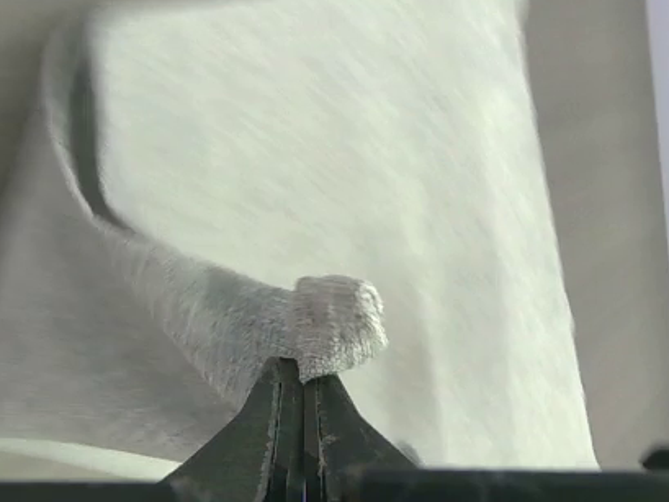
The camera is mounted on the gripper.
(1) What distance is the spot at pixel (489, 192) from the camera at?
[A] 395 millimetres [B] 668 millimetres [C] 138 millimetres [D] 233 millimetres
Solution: [A] 395 millimetres
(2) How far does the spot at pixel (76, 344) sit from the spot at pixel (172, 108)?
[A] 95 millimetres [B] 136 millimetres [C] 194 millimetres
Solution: [A] 95 millimetres
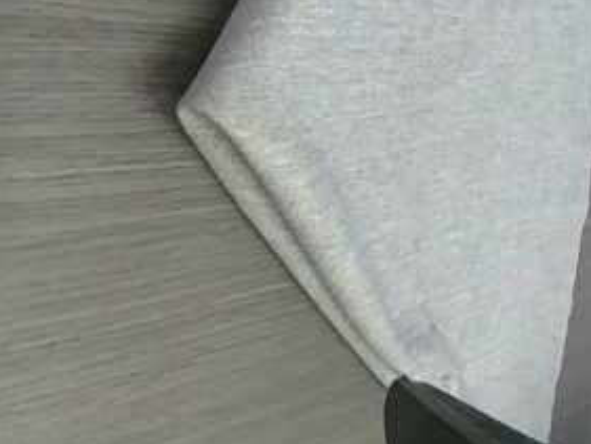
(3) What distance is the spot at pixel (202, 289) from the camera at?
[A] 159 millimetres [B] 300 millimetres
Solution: [B] 300 millimetres
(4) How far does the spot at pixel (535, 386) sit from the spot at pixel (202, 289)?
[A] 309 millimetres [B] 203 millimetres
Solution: [A] 309 millimetres
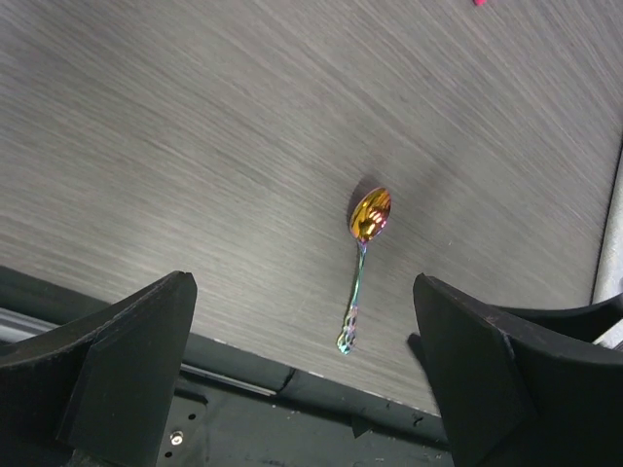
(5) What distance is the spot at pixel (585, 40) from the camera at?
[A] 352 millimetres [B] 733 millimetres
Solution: [A] 352 millimetres
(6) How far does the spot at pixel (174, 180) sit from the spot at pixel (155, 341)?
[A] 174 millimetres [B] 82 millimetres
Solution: [A] 174 millimetres
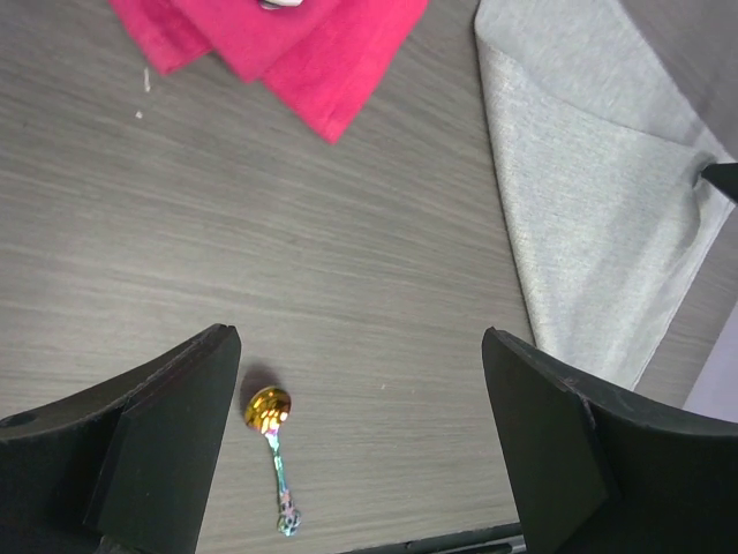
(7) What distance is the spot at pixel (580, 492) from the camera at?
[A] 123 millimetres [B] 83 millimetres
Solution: [B] 83 millimetres
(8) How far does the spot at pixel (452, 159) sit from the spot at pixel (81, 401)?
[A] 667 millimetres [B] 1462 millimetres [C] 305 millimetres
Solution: [C] 305 millimetres
